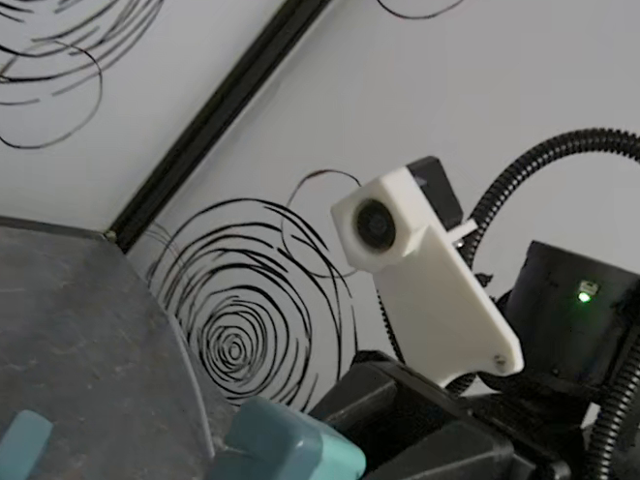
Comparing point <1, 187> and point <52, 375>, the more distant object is point <1, 187>.
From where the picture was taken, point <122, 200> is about 83.1 cm away.
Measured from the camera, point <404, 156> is 75.6 cm away.
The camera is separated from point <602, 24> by 70.0 cm.
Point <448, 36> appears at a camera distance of 75.3 cm.
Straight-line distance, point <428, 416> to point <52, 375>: 39.9 cm.
